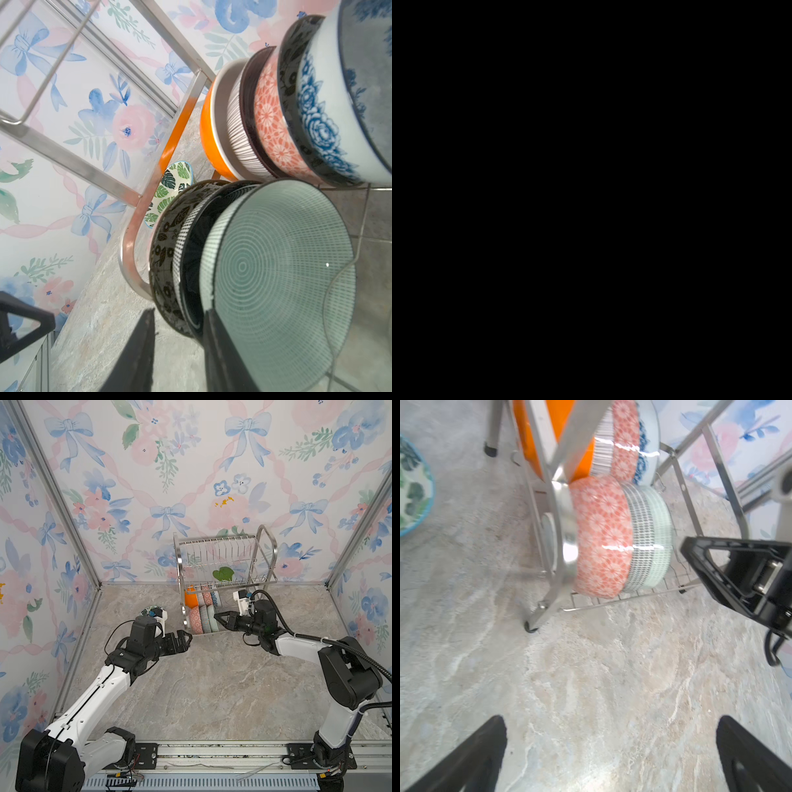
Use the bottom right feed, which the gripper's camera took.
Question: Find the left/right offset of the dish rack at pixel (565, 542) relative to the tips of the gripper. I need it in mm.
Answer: Around 32 millimetres left.

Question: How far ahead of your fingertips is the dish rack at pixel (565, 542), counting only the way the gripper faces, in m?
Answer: I'd say 0.090 metres.

